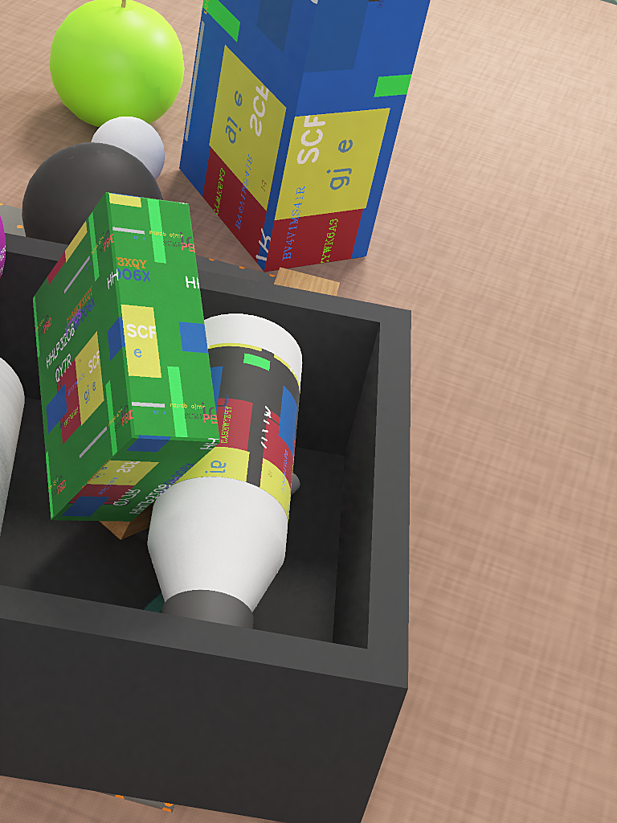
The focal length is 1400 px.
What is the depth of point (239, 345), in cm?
50.3
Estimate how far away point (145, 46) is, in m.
0.756
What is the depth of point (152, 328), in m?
0.437
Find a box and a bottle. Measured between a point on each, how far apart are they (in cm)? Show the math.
Box: at (123, 361), depth ≈ 42.9 cm
Bottle: at (236, 483), depth ≈ 46.3 cm
Difference in the image plane ≈ 5.1 cm
Depth difference = 46.3 − 42.9 = 3.4 cm
Total distance = √(difference in the image plane² + depth difference²) = √(5.1² + 3.4²) = 6.1 cm
